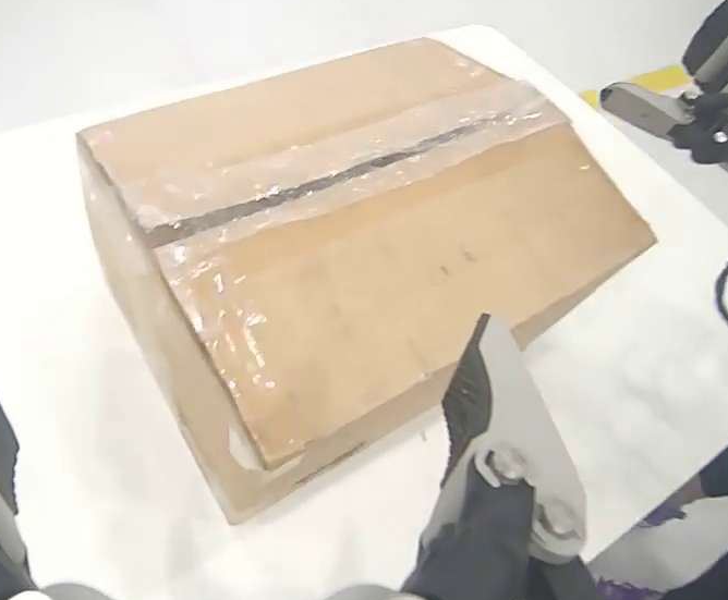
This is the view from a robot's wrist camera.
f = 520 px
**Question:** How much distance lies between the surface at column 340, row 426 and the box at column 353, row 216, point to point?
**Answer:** 4.7 inches

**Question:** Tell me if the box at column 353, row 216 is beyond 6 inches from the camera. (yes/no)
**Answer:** yes

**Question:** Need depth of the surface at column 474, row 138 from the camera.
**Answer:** 14.5 inches

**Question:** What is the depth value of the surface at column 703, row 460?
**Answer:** 20.2 inches

